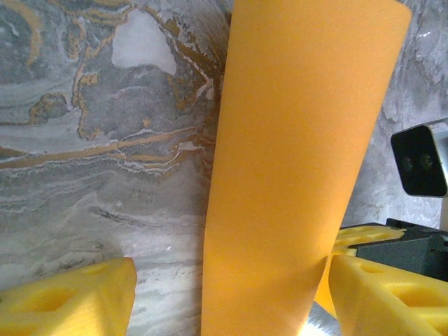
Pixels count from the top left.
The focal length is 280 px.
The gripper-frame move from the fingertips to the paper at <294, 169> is 1.8 centimetres right, 3.8 centimetres up and 0.1 centimetres forward.
